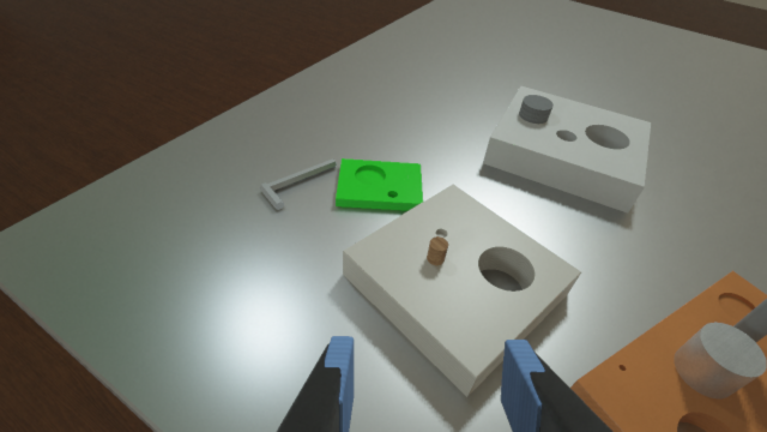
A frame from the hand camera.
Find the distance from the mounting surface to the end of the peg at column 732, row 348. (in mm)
33 millimetres.
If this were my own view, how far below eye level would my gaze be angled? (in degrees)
45 degrees.
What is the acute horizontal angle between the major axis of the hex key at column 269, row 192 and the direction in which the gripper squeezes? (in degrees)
38 degrees.
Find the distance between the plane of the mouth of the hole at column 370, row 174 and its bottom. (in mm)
5 millimetres.
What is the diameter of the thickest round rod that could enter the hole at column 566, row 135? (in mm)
22 millimetres.
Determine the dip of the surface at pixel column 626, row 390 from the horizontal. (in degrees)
0 degrees.
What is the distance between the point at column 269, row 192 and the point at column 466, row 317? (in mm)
223 millimetres.
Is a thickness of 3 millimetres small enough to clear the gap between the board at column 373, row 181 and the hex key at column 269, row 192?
Yes.
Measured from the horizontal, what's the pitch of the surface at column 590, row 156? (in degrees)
0 degrees.
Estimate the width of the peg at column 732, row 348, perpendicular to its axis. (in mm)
38 millimetres.
